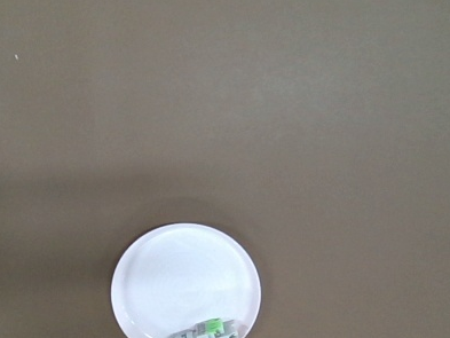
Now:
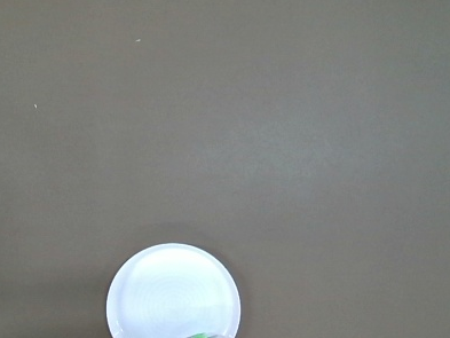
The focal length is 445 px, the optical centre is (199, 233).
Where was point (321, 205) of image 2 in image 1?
[355, 177]
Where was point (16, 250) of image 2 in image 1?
[5, 229]
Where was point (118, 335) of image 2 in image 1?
[125, 321]
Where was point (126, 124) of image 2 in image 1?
[127, 79]
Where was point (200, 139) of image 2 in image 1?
[217, 98]
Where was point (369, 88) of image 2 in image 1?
[422, 36]
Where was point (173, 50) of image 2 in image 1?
out of view
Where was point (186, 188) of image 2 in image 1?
[199, 157]
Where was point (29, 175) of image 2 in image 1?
[14, 142]
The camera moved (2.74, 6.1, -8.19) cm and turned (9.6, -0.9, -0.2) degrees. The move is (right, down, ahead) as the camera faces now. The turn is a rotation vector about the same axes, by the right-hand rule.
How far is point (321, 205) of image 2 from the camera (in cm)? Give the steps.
Match in image 1: (355, 177)
Lens distortion: small
Corrected for the turn = (355, 177) rotated by (-9.6, 0.9, 0.2) degrees = (362, 252)
Disparity in y = 252 - 205 = 47 px
Pixels from centre = 252 - 233 = 19 px
Depth = (focal length × move down - pixels from centre × move ahead) / disparity = (445 × 6.1 - 19 × (-8.19)) / 47 = (2714.5 - (-155.61)) / 47 = 2870.11 / 47 = 61.1 cm
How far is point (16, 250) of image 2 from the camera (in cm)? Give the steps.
Match in image 1: (5, 229)
Lens distortion: small
Corrected for the turn = (5, 229) rotated by (-9.6, 0.9, 0.2) degrees = (11, 303)
Disparity in y = 303 - 250 = 53 px
Pixels from centre = 303 - 233 = 70 px
Depth = (focal length × move down - pixels from centre × move ahead) / disparity = (445 × 6.1 - 70 × (-8.19)) / 53 = (2714.5 - (-573.3)) / 53 = 3287.8 / 53 = 62.0 cm
